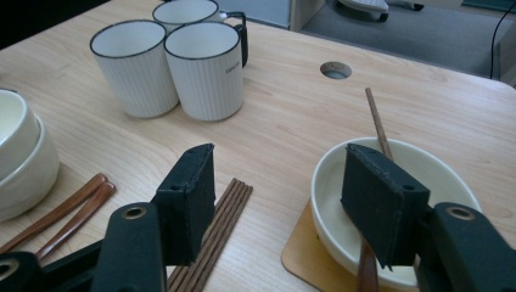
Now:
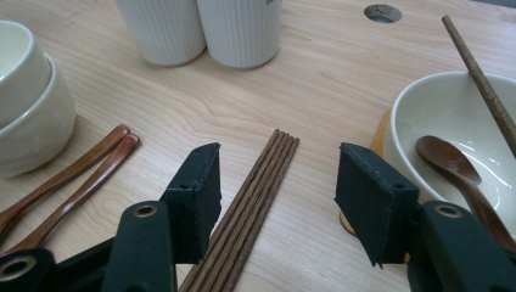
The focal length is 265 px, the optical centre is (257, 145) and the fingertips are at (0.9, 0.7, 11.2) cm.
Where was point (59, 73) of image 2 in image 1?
[46, 131]
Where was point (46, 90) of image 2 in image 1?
[35, 148]
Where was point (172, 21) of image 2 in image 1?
[147, 83]
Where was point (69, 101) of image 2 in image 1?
[54, 155]
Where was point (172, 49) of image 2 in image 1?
[148, 104]
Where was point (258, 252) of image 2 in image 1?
[209, 289]
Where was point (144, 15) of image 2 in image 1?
[123, 79]
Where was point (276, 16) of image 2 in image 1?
[236, 81]
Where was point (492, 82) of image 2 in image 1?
[392, 147]
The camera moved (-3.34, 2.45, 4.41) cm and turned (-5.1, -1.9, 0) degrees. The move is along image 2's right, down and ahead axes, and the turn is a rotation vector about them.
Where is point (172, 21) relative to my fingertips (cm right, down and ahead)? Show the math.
Match in image 1: (147, 83)
Lens distortion: small
Without the rotation = (147, 83) rotated by (5.1, 1.9, 0) degrees = (155, 59)
Disparity in y = 59 - 21 = 38 px
Pixels from centre = 59 - 145 = -86 px
Depth = (focal length × move down - pixels from centre × move ahead) / disparity = (265 × 2.45 - (-86) × 4.41) / 38 = (649.25 - (-379.26)) / 38 = 1028.51 / 38 = 27.1 cm
Right of the camera = (x - centre x) × depth / focal length = (172 - 257) × 27.1 / 265 = -8.7 cm
Down from the camera = (y - centre y) × depth / focal length = (21 - 145) × 27.1 / 265 = -12.7 cm
From the fingertips = (right, down, depth) - fingertips = (-8.7, -12.7, 27.1) - (0.9, 0.7, 11.2) = (-9.6, -13.4, 15.9) cm
Between the fingers? no
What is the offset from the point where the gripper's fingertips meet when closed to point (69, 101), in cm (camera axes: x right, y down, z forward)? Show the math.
Match in image 1: (54, 155)
Lens distortion: small
Without the rotation = (54, 155) rotated by (5.1, 1.9, 0) degrees = (67, 131)
Disparity in y = 131 - 101 = 30 px
Pixels from centre = 131 - 145 = -14 px
Depth = (focal length × move down - pixels from centre × move ahead) / disparity = (265 × 2.45 - (-14) × 4.41) / 30 = (649.25 - (-61.74)) / 30 = 710.99 / 30 = 23.7 cm
Right of the camera = (x - centre x) × depth / focal length = (69 - 257) × 23.7 / 265 = -16.8 cm
Down from the camera = (y - centre y) × depth / focal length = (101 - 145) × 23.7 / 265 = -3.9 cm
From the fingertips = (right, down, depth) - fingertips = (-16.8, -3.9, 23.7) - (0.9, 0.7, 11.2) = (-17.7, -4.6, 12.5) cm
Between the fingers? no
